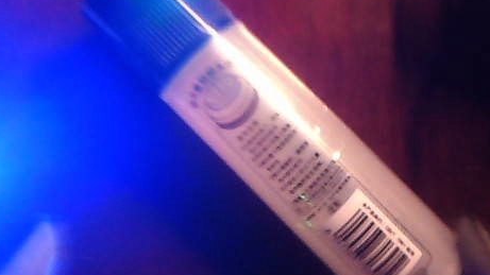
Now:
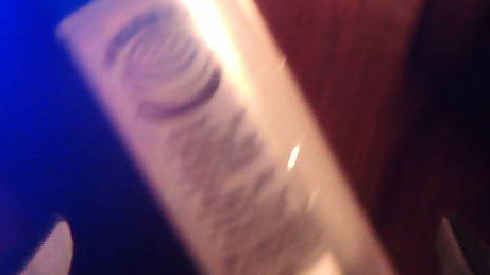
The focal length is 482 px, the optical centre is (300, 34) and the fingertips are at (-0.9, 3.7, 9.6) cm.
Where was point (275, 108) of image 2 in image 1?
[298, 106]
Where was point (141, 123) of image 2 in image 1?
[220, 135]
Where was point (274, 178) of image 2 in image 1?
[308, 146]
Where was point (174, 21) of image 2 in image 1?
[224, 70]
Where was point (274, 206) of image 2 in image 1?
[313, 162]
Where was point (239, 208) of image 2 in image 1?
[291, 168]
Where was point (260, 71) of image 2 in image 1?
[283, 87]
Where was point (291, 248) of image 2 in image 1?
[332, 187]
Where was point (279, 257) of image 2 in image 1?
[325, 194]
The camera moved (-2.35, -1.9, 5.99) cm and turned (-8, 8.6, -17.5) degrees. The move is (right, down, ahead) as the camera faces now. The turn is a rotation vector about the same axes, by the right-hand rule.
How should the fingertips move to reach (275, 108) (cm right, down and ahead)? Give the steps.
In image 1: (298, 106)
Lens distortion: small
Without the rotation = (298, 106) rotated by (8, -8.6, 17.5) degrees = (215, 25)
Disparity in y = 25 - 108 = -83 px
Pixels from centre = 25 - 34 = -9 px
Depth = (focal length * move down - pixels from centre * move ahead) / disparity = (482 * (-1.9) - (-9) * 5.99) / (-83) = (-915.8 - (-53.91)) / (-83) = -861.89 / (-83) = 10.4 cm
Right of the camera = (x - centre x) * depth / focal length = (275 - 300) * 10.4 / 482 = -0.5 cm
Down from the camera = (y - centre y) * depth / focal length = (108 - 34) * 10.4 / 482 = 1.6 cm
Offset = (right, down, depth) - fingertips = (-0.5, 1.6, 10.4) - (-0.9, 3.7, 9.6) = (0.4, -2.1, 0.8) cm
Between the fingers? no
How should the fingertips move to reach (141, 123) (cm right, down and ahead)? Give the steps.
In image 1: (220, 135)
Lens distortion: small
Without the rotation = (220, 135) rotated by (8, -8.6, 17.5) degrees = (129, 29)
Disparity in y = 29 - 123 = -94 px
Pixels from centre = 29 - 34 = -5 px
Depth = (focal length * move down - pixels from centre * move ahead) / disparity = (482 * (-1.9) - (-5) * 5.99) / (-94) = (-915.8 - (-29.95)) / (-94) = -885.85 / (-94) = 9.4 cm
Right of the camera = (x - centre x) * depth / focal length = (141 - 300) * 9.4 / 482 = -3.1 cm
Down from the camera = (y - centre y) * depth / focal length = (123 - 34) * 9.4 / 482 = 1.7 cm
Offset = (right, down, depth) - fingertips = (-3.1, 1.7, 9.4) - (-0.9, 3.7, 9.6) = (-2.2, -2.0, -0.2) cm
Between the fingers? maybe
